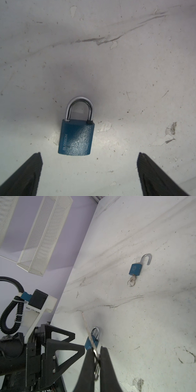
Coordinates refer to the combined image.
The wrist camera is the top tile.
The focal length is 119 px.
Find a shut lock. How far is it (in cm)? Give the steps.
Position in the image: (75, 137)
Edge pixels: (61, 124), (94, 128)
Apparent size = √((94 - 61)² + (128 - 124)²) = 33 px
Actual size ≈ 3.7 cm
Depth = focal length × actual size / apparent size = 119 × 3.7 / 33 = 13.3 cm
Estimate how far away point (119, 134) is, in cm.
15.6
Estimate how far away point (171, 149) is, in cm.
17.6
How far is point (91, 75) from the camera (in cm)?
13.9
